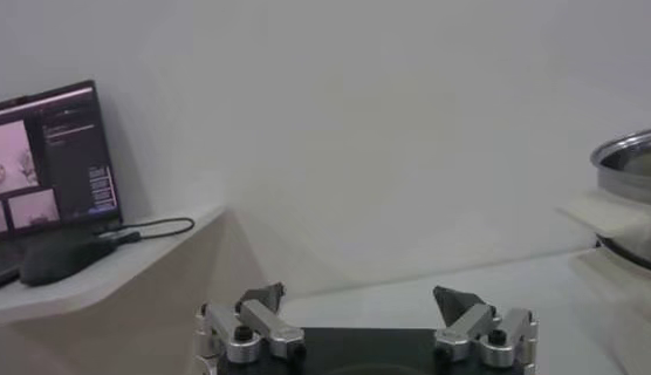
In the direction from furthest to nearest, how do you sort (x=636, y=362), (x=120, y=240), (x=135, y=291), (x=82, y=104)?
1. (x=135, y=291)
2. (x=82, y=104)
3. (x=120, y=240)
4. (x=636, y=362)

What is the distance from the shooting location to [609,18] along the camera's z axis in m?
0.552

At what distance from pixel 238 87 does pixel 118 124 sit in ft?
0.762

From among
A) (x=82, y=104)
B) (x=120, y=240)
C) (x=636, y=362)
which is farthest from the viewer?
(x=82, y=104)

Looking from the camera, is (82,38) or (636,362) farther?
(82,38)

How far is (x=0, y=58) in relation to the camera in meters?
0.708

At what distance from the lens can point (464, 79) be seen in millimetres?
601

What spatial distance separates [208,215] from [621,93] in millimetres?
676

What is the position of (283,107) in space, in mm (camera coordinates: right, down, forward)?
(-69, -133, 652)

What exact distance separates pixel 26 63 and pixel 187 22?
309 mm

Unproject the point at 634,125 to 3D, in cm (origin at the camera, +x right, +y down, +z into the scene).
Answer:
(48.4, -9.7, 57.7)

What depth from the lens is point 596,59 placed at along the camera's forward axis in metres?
0.567

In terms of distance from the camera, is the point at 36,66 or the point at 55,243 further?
the point at 36,66

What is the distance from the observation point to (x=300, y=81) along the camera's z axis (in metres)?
0.640

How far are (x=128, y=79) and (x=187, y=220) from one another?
0.293 meters

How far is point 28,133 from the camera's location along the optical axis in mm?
687

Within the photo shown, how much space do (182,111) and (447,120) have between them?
45.0cm

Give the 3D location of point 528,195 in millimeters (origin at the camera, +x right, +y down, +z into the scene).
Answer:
(338, 13, 620)

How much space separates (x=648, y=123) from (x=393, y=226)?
43.0cm

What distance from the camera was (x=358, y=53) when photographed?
2.026 feet

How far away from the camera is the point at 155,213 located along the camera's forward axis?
0.721 metres

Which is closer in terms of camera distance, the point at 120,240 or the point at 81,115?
the point at 120,240

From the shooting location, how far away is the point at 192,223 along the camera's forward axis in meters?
0.554
